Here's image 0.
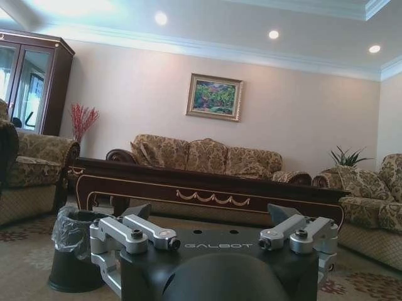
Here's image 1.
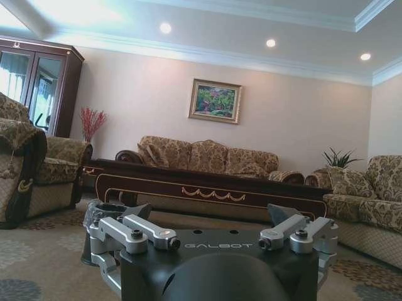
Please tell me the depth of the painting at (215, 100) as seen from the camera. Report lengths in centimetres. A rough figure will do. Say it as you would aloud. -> three hundred ninety-six centimetres
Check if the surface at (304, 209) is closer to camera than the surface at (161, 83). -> yes
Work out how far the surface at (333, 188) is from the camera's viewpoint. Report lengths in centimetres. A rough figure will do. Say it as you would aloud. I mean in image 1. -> two hundred fifty centimetres
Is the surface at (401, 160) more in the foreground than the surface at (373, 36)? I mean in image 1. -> yes
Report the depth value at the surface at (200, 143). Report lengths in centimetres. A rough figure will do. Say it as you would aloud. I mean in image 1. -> three hundred sixty-seven centimetres
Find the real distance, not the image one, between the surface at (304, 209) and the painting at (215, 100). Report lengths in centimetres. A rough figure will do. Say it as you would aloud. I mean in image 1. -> two hundred fifty-six centimetres
